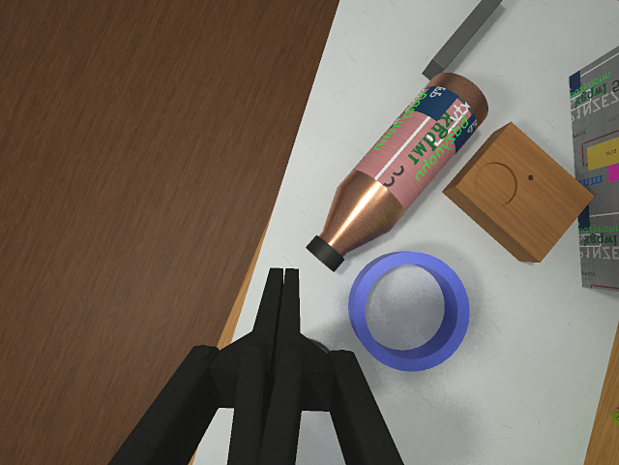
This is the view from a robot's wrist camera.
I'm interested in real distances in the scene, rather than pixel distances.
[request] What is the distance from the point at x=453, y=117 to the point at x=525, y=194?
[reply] About 9.5 centimetres.
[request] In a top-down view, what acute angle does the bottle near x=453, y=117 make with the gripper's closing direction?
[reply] About 51 deg.
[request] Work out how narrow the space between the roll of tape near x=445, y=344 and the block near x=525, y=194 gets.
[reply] About 5.3 centimetres.
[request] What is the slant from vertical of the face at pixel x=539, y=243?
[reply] About 90 deg.
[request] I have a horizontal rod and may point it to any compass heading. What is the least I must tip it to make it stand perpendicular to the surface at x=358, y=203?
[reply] About 63 deg.
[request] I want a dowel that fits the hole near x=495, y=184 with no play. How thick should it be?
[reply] About 3.7 centimetres.
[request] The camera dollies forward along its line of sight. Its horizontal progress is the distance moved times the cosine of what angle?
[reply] About 86 deg.
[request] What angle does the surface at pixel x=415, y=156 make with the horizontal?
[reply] About 3 deg.
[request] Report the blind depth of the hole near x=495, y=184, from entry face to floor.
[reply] About 0.3 centimetres.
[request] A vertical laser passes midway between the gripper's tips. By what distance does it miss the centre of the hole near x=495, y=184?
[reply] About 18.4 centimetres.
